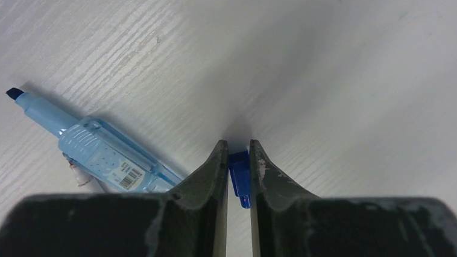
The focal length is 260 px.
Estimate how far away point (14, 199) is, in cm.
14.3
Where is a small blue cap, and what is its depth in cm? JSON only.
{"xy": [237, 158], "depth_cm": 14.8}
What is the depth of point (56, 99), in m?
0.13
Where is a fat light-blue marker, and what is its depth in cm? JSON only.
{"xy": [102, 151], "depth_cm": 12.9}
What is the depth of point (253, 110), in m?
0.15
